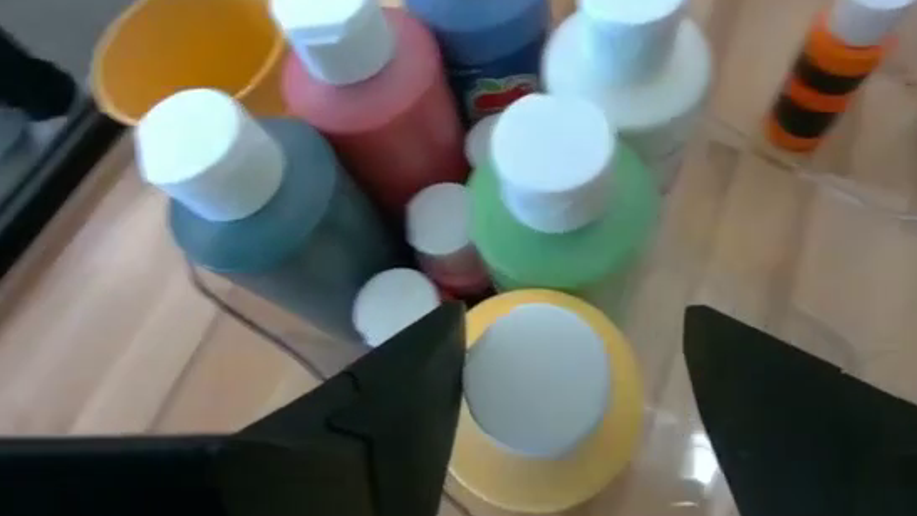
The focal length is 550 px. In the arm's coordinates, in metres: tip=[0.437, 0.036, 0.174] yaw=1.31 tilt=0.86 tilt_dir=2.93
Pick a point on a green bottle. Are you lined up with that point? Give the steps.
Green bottle: at (554, 200)
Going straight down, the gripper lands at: (568, 442)
Gap right in the picture ≈ -0.005 m
Gap up in the picture ≈ 0.025 m
Picture right, in the arm's axes = (cos(yaw), sin(yaw)) = (cos(1.31), sin(1.31)) = (0.258, 0.966)
Picture up, in the arm's axes = (-sin(yaw), cos(yaw)) = (-0.966, 0.258)
Move = gap right · picture right + gap up · picture up = -0.005 · (0.258, 0.966) + 0.025 · (-0.966, 0.258) = (-0.025, 0.002) m
New position = tip + move = (0.437, 0.036) + (-0.025, 0.002) = (0.412, 0.038) m
Distance to move = √((-0.025)² + 0.002²) = 0.025 m
Lined up (within 0.02 m)? 0.025 ≥ 0.02, so no
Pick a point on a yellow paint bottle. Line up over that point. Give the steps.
Yellow paint bottle: at (535, 386)
Going straight down, the gripper lands at: (568, 442)
Gap right in the picture ≈ -0.009 m
Gap up in the picture ≈ -0.015 m (as if seen from straight overhead; perspective puts the point's pixel above the landing spot)
Picture right, in the arm's axes = (cos(yaw), sin(yaw)) = (cos(1.31), sin(1.31)) = (0.258, 0.966)
Picture up, in the arm's axes = (-sin(yaw), cos(yaw)) = (-0.966, 0.258)
Move = gap right · picture right + gap up · picture up = -0.009 · (0.258, 0.966) + (-0.015) · (-0.966, 0.258) = (0.012, -0.013) m
New position = tip + move = (0.437, 0.036) + (0.012, -0.013) = (0.449, 0.023) m
Distance to move = √(0.012² + (-0.013)²) = 0.018 m
Already lined up (within 0.02 m)? 0.018 < 0.02, so yes
